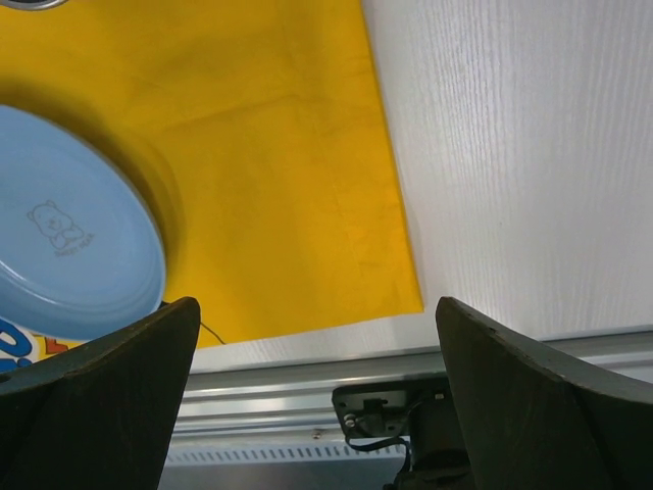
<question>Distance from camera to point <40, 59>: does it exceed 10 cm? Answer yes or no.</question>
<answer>Yes.</answer>
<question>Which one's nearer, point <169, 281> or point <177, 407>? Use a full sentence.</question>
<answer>From the camera's viewpoint, the closer of point <169, 281> and point <177, 407> is point <177, 407>.</answer>
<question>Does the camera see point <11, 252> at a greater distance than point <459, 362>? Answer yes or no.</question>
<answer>Yes.</answer>
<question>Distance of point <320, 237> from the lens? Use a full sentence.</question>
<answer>Looking through the camera, point <320, 237> is about 29.4 cm away.</answer>
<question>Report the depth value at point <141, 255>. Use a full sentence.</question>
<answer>Point <141, 255> lies at roughly 31.1 cm from the camera.</answer>
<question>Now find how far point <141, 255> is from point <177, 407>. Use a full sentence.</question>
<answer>In the real scene, point <177, 407> and point <141, 255> are separated by 21.3 cm, point to point.</answer>
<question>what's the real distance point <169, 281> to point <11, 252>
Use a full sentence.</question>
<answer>The segment joining point <169, 281> and point <11, 252> has a length of 13.2 cm.</answer>
